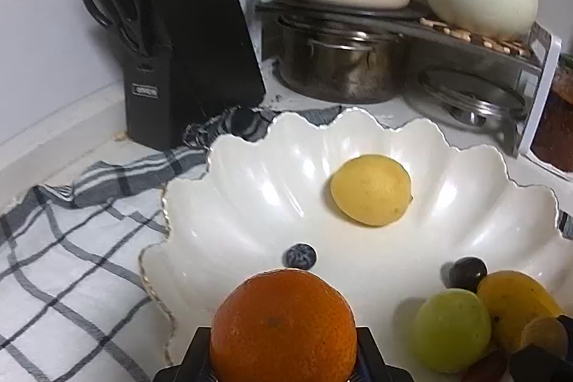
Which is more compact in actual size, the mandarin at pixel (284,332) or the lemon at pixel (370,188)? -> The mandarin
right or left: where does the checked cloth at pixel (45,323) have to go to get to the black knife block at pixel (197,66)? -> Right
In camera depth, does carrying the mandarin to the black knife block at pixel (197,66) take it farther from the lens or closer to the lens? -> Farther
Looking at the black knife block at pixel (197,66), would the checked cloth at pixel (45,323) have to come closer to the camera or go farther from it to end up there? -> Farther
